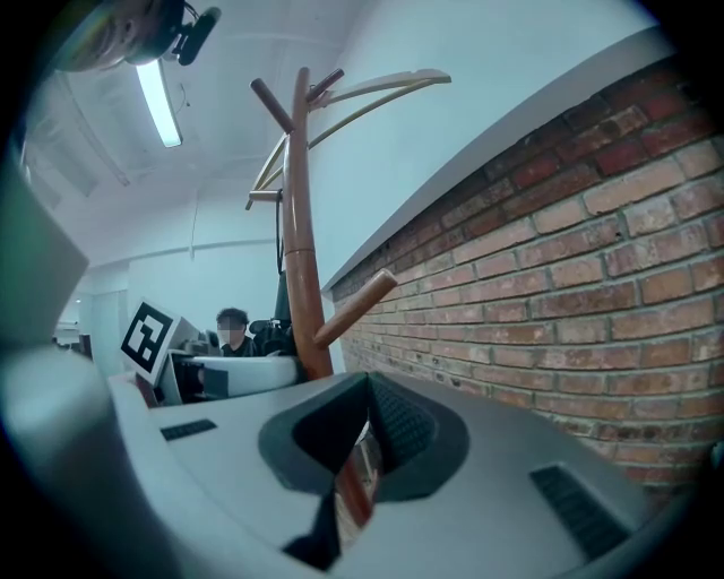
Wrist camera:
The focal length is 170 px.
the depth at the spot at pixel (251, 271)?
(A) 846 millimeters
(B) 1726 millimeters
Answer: B
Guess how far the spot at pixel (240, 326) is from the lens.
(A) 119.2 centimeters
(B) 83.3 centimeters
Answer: A
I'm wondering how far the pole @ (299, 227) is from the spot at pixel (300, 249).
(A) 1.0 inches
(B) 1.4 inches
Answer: A
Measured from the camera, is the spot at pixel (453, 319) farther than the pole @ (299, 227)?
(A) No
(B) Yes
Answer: B
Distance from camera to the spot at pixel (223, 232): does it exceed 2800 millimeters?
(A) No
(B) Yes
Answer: A
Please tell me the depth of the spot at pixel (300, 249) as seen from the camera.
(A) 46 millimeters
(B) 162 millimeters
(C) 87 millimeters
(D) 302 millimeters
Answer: B
